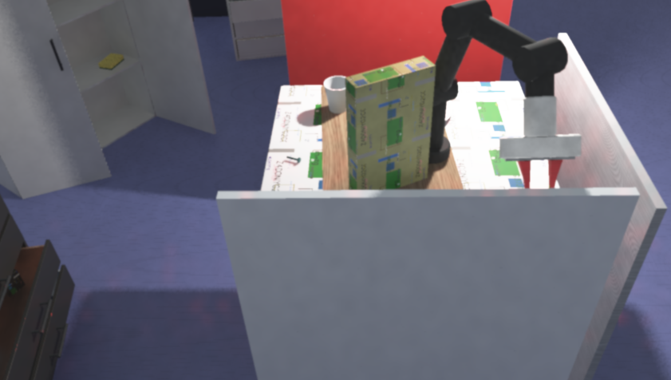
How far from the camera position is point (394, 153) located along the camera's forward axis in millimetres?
1336

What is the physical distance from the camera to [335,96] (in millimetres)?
1619

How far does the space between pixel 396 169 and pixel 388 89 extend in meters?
0.223

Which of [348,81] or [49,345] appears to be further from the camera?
[49,345]

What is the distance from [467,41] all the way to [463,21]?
0.071 metres

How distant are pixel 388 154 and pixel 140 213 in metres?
1.504

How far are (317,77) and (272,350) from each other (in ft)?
3.431

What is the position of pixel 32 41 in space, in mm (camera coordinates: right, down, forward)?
(-1134, -554, 2211)

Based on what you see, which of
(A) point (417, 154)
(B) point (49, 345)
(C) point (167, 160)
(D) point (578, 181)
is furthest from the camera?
(C) point (167, 160)

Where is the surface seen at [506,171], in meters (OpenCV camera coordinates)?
(0.417, -0.046, 1.443)

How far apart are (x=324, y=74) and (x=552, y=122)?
3.501ft

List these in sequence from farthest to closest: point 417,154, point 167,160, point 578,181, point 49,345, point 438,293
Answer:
point 167,160 > point 49,345 > point 578,181 > point 417,154 > point 438,293

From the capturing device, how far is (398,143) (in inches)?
52.04

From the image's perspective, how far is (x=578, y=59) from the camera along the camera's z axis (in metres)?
1.550

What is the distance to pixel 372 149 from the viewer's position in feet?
4.259

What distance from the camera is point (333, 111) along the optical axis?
5.458 feet

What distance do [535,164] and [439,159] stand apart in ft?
0.780

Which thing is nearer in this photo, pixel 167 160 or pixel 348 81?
pixel 348 81

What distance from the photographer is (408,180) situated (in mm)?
1411

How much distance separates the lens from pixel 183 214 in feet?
8.114

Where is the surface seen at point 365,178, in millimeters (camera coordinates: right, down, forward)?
(67, -26, 1341)

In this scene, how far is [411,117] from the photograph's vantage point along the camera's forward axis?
1293mm
